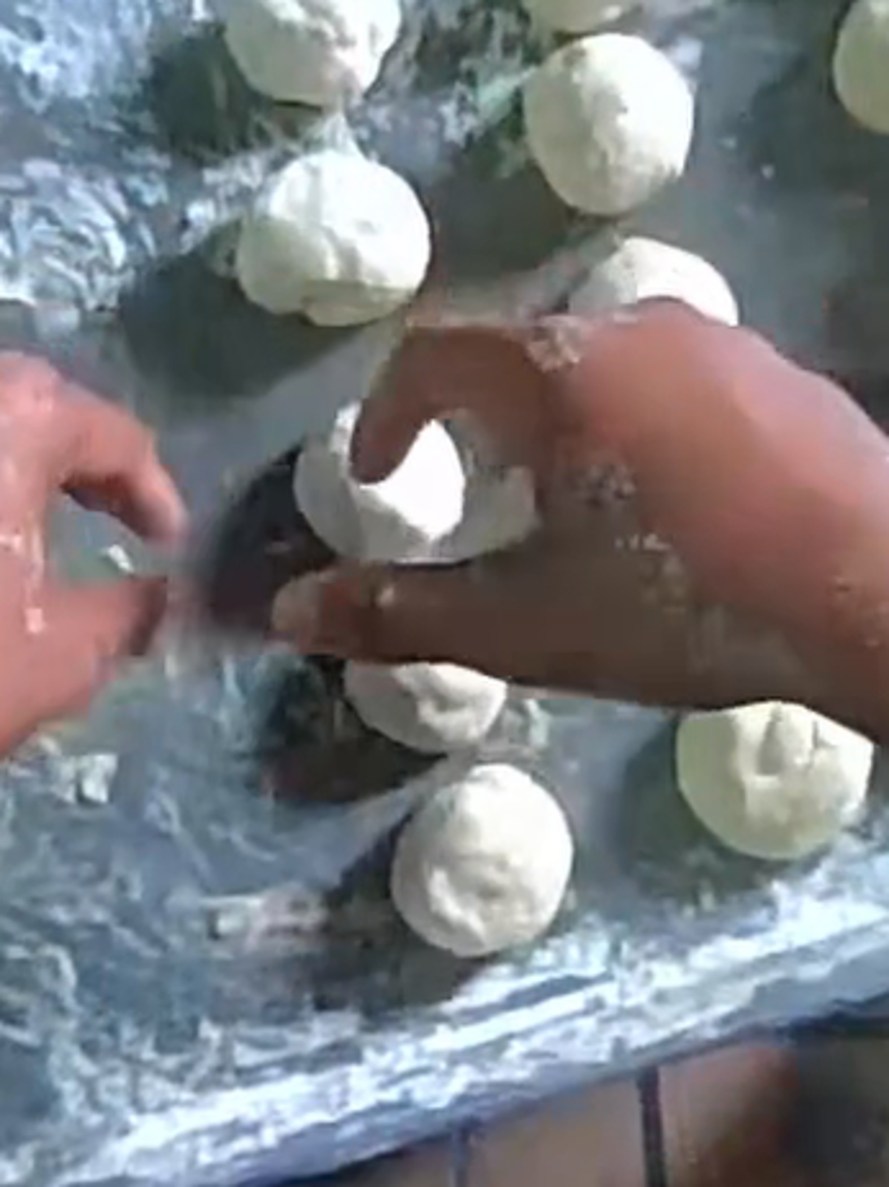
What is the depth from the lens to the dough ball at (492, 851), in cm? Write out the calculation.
Opposite edges: (481, 764), (481, 963)
True size parallel to the image plane ≈ 5.7 cm
Size in pixels = 963 − 764 = 199 px
Focal length ≈ 1770 px
Depth = focal length × true size ÷ size in pixels = 1770 × 5.7 ÷ 199 = 50.7 cm
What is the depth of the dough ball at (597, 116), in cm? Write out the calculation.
Opposite edges: (607, 31), (607, 222)
True size parallel to the image plane ≈ 5.8 cm
Size in pixels = 222 − 31 = 191 px
Depth = focal length × true size ÷ size in pixels = 1770 × 5.8 ÷ 191 = 53.7 cm
